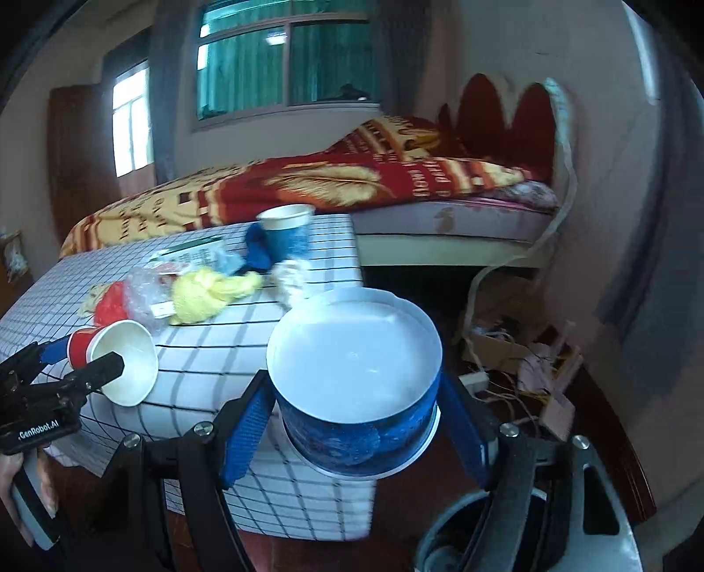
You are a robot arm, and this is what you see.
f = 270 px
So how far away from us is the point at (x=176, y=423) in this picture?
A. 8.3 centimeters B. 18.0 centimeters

B. 18.0 centimeters

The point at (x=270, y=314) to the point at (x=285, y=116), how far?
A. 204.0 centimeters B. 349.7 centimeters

A. 204.0 centimeters

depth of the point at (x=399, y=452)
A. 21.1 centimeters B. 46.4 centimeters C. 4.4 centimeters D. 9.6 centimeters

D. 9.6 centimeters

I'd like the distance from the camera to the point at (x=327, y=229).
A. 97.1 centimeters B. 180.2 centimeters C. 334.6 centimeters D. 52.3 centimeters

D. 52.3 centimeters

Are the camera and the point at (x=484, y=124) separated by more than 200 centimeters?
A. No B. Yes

A. No

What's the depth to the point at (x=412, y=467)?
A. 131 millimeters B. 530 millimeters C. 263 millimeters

B. 530 millimeters

